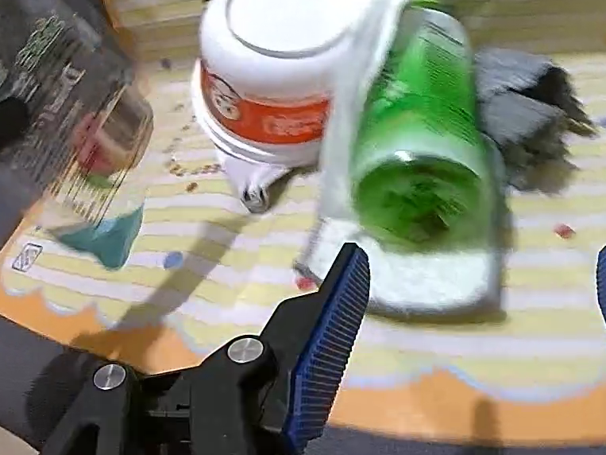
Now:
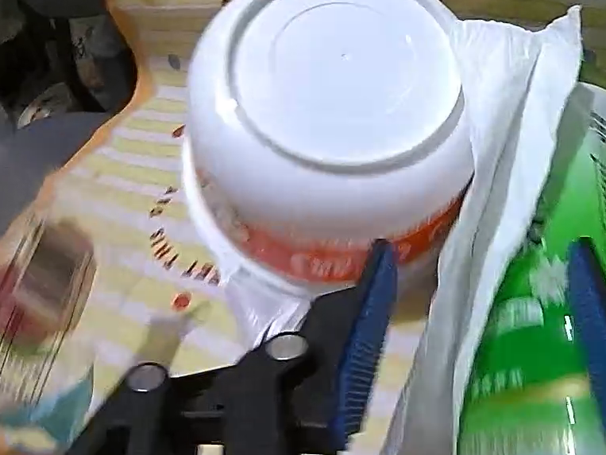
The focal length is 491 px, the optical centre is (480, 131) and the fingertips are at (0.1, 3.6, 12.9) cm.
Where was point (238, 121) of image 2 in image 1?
[234, 40]
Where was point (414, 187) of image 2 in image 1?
[329, 63]
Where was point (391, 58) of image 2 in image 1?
[312, 4]
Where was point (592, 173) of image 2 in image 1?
[423, 46]
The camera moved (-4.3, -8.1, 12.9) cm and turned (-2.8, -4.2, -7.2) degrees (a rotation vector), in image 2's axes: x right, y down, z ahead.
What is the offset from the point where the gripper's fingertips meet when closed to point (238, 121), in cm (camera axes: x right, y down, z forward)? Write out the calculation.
Match in image 1: (234, 40)
Lens distortion: too large to triangulate
Depth by eye ≈ 14.1 cm
Right of the camera ≈ -7.6 cm
Down from the camera ≈ -0.3 cm
Offset = (right, down, depth) - fingertips = (-7.6, -0.3, 14.1) - (0.1, 3.6, 12.9) = (-7.7, -3.9, 1.2) cm
Would closing now pinch that exact spot? no
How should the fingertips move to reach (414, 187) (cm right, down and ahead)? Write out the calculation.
Match in image 1: (329, 63)
Lens distortion: small
With the camera's turn undone = (329, 63) rotated by (2.8, 4.2, 7.2) degrees = (377, 24)
Disparity in y = 24 - 187 = -163 px
Pixels from centre = 24 - 131 = -107 px
Depth = (focal length * move down - pixels from centre * move ahead) / disparity = (491 * (-8.1) - (-107) * 12.9) / (-163) = (-3977.1 - (-1380.3)) / (-163) = -2596.8 / (-163) = 15.9 cm
Right of the camera = (x - centre x) * depth / focal length = (414 - 480) * 15.9 / 491 = -2.1 cm
Down from the camera = (y - centre y) * depth / focal length = (187 - 131) * 15.9 / 491 = 1.8 cm
Offset = (right, down, depth) - fingertips = (-2.1, 1.8, 15.9) - (0.1, 3.6, 12.9) = (-2.2, -1.8, 3.0) cm
Would closing now pinch that exact spot? no
